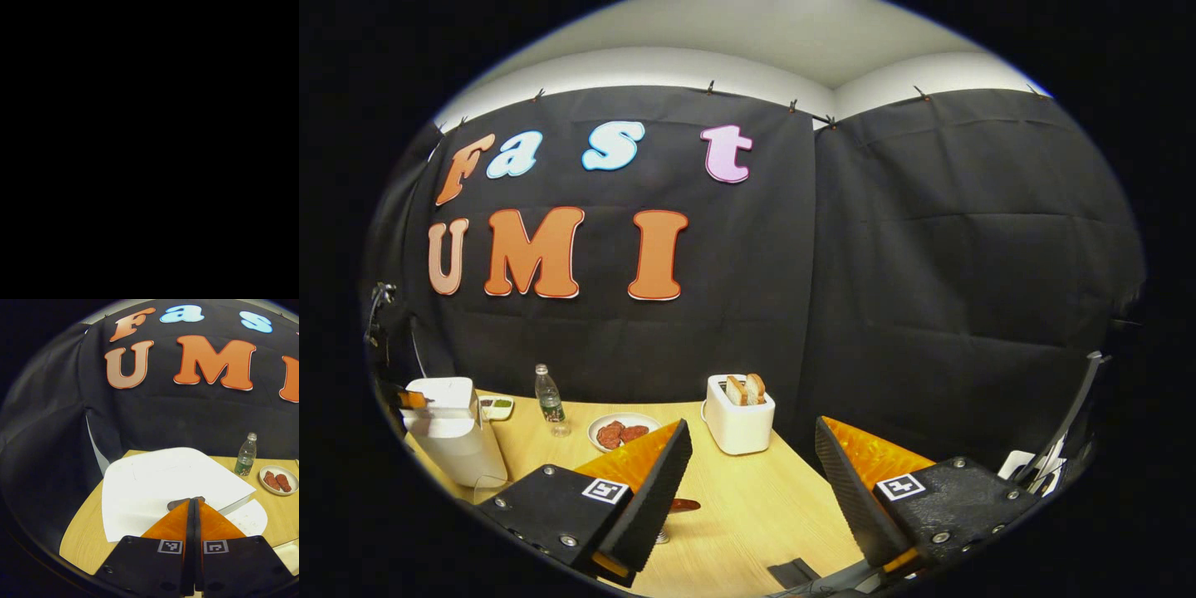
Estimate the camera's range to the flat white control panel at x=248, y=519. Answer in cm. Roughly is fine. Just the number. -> 11
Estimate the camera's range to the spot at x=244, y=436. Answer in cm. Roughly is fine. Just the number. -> 53
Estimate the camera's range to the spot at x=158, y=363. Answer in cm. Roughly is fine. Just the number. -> 51
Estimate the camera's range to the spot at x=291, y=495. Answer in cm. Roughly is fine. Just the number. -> 24
